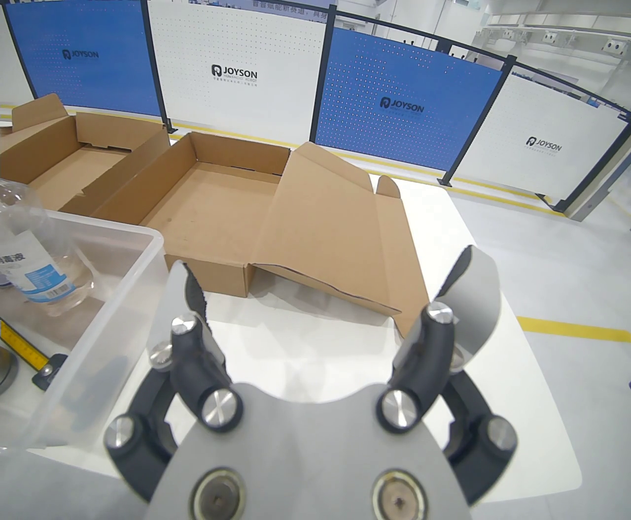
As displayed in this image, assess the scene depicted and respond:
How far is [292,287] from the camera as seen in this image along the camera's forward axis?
1.101ft

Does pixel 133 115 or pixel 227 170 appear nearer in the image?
pixel 227 170

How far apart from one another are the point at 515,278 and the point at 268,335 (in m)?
1.936

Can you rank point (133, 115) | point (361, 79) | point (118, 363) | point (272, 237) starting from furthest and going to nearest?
point (133, 115)
point (361, 79)
point (272, 237)
point (118, 363)

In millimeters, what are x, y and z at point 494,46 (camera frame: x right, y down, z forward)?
(2057, -2339, 2475)

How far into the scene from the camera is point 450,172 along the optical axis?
240.8 cm

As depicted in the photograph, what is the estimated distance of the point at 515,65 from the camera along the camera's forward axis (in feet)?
5.615

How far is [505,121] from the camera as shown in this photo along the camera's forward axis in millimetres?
2010

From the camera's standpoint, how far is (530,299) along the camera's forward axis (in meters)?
1.457

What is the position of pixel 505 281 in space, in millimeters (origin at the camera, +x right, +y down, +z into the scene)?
(1273, 216, 1534)

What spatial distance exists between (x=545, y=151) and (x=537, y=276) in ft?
4.556

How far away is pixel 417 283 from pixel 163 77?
108.62 inches

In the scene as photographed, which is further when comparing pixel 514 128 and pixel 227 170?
pixel 514 128

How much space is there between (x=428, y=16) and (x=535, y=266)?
8.501ft

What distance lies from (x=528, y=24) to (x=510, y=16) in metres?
0.223

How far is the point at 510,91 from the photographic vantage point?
6.063 feet

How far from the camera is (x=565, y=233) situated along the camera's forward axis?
6.997ft

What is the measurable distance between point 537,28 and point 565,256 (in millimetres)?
2597

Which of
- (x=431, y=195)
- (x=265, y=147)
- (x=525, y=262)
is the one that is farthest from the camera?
(x=525, y=262)

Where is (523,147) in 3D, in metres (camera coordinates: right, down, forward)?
(1.988, -0.974, 2.138)

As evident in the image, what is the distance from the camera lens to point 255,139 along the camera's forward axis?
2.368m

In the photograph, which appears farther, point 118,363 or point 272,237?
point 272,237

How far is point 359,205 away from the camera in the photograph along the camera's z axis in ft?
1.486
